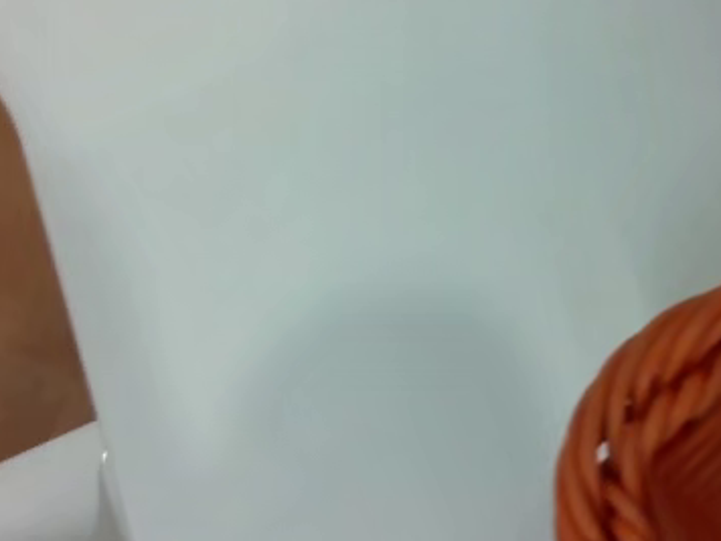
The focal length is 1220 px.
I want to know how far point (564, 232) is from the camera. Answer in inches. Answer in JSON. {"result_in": 11.2}
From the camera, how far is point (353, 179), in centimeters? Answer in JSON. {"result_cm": 30.4}
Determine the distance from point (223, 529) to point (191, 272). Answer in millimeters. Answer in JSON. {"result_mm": 64}
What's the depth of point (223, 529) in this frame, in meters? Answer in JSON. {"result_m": 0.296}
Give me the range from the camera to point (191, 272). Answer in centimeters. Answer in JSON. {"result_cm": 31.3}
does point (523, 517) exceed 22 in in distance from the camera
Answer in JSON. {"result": false}
